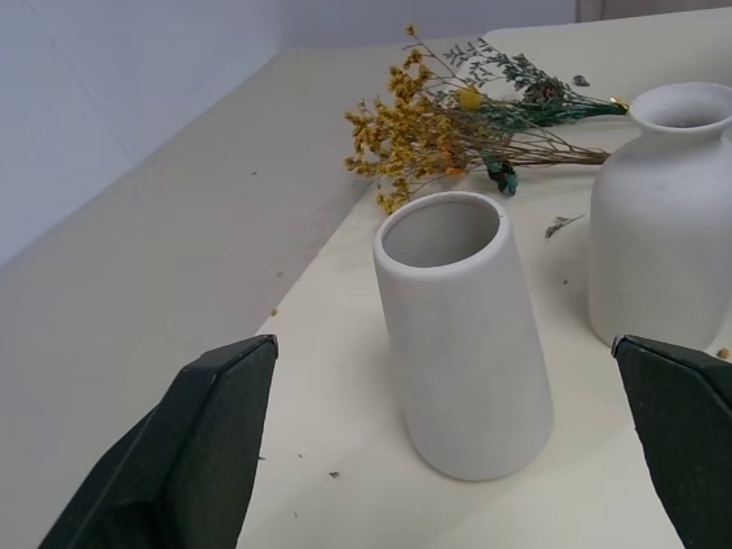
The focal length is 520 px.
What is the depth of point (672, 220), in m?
0.23
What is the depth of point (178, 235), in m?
0.52
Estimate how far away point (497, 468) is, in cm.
25.7
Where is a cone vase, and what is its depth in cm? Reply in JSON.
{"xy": [465, 340], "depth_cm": 20.3}
